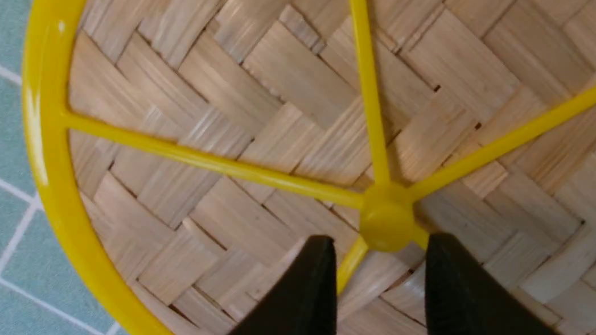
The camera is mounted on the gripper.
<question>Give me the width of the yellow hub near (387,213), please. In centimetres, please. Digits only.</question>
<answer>1.3</answer>
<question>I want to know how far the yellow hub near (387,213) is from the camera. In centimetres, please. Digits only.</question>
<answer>12.5</answer>
